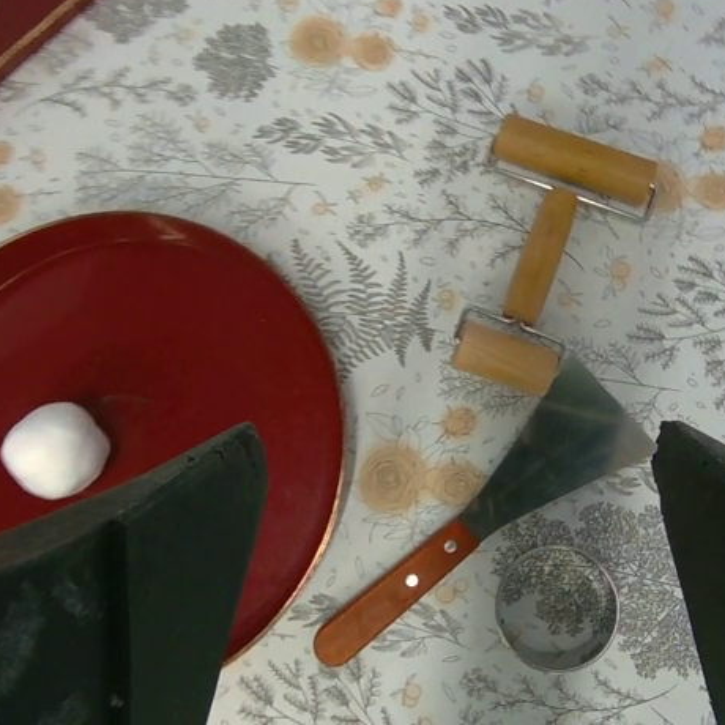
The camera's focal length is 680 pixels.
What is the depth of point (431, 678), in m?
0.41
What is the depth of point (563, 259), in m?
0.46
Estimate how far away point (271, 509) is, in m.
0.42
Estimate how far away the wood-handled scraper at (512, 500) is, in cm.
42.0
